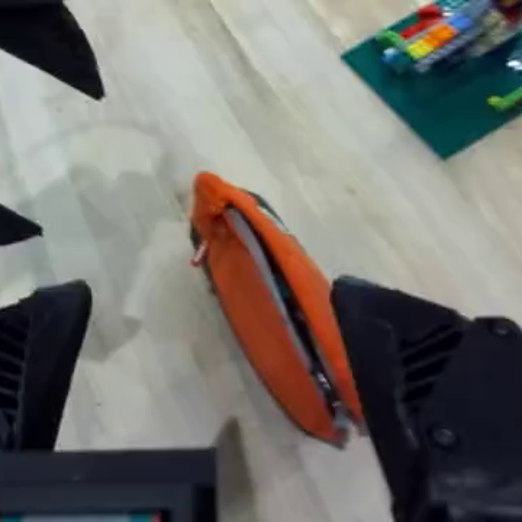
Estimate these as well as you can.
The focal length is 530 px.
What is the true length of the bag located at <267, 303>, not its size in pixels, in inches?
Around 8.7 in, longest side.

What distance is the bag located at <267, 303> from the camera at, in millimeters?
About 373 mm.

